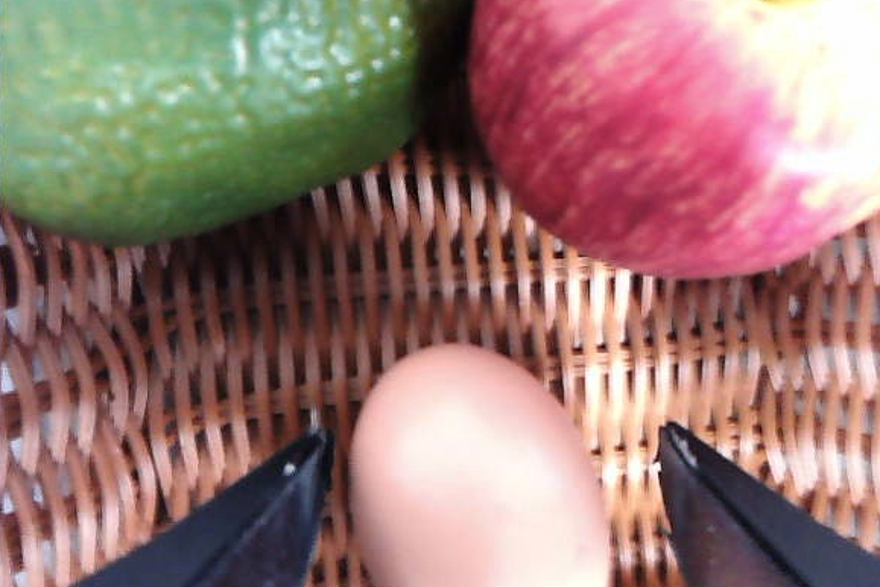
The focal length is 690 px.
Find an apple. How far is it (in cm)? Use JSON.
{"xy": [705, 92], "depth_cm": 7.5}
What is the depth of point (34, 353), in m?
0.119
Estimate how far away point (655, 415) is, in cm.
15.2
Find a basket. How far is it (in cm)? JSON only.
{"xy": [163, 365], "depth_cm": 13.8}
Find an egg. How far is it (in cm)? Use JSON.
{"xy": [476, 498], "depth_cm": 10.9}
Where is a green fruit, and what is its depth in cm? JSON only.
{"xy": [202, 69], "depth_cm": 8.6}
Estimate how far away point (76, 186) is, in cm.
9.1
